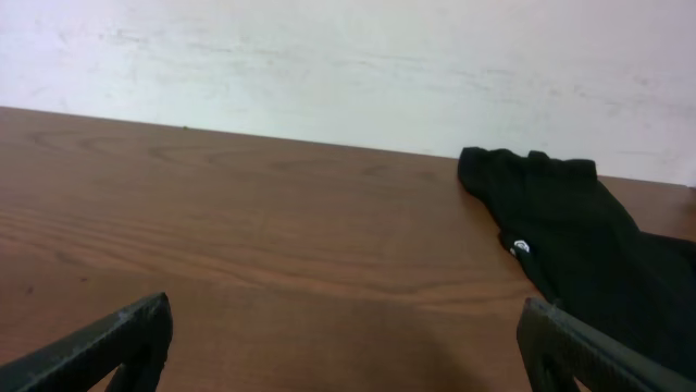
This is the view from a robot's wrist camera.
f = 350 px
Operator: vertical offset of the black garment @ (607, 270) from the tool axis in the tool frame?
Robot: Down: 14.8 centimetres
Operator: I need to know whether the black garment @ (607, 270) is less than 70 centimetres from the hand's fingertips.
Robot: Yes
